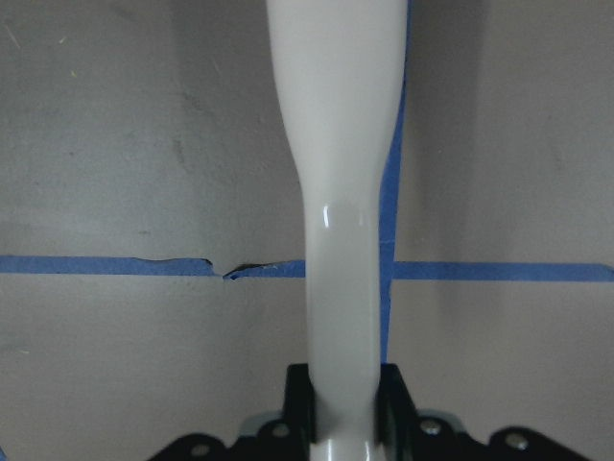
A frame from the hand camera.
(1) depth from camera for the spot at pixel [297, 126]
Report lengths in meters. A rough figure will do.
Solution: Roughly 0.14 m from the viewpoint.
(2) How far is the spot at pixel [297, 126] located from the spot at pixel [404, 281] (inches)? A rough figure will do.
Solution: Around 4 in, point to point.
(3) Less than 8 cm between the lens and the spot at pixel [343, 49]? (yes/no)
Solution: no
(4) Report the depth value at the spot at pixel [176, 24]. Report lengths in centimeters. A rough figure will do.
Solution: 18 cm or so.
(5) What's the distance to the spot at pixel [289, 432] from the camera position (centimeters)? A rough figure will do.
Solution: Maybe 11 cm.
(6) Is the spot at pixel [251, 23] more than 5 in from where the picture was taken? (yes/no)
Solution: yes
